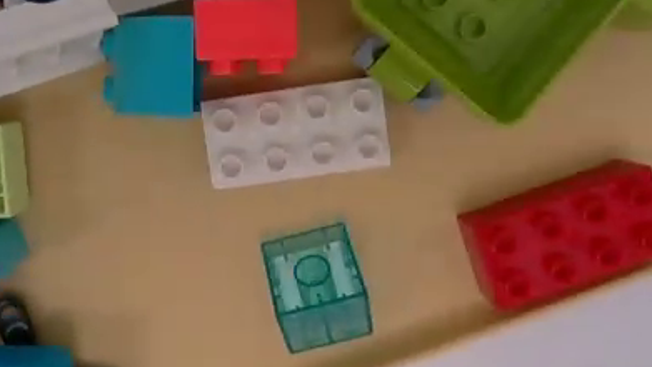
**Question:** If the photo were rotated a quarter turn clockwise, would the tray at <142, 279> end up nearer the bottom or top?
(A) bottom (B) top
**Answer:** (B) top

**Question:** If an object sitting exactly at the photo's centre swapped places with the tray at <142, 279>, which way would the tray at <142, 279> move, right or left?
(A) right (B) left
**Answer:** (A) right

